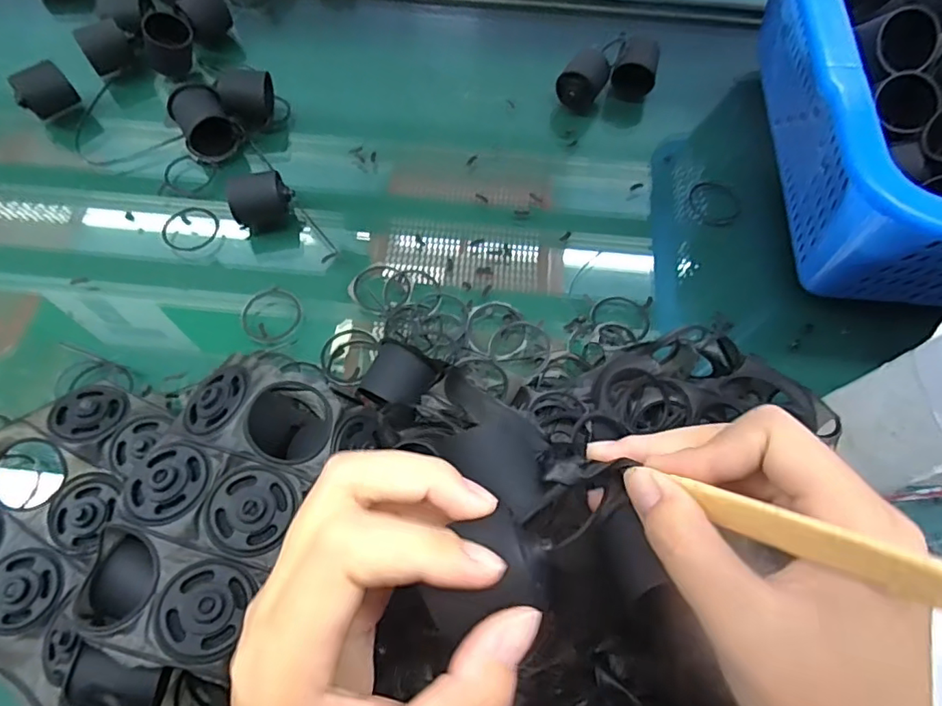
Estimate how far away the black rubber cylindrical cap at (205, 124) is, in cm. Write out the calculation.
Edge pixels: (178, 87), (226, 160)
Physical size: about 5.9 cm
Size in pixels = sqrt((226 - 178)^2 + (160 - 87)^2) = 87 px
Focal length: about 550 px
Distance from the camera = focal length * physical size / size in pixels = 550 * 5.9 / 87 = 37.3 cm
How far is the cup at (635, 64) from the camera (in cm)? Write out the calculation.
Edge pixels: (635, 35), (635, 102)
Physical size: about 4.9 cm
Size in pixels = 102 - 35 = 67 px
Distance from the camera = focal length * physical size / size in pixels = 550 * 4.9 / 67 = 40.2 cm
